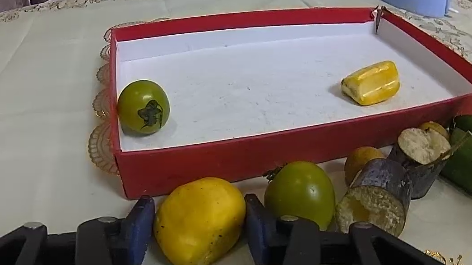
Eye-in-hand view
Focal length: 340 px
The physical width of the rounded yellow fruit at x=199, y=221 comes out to 43 mm.
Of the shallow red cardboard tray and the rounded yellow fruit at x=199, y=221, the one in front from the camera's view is the rounded yellow fruit.
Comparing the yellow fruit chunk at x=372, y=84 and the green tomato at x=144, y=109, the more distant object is the yellow fruit chunk.
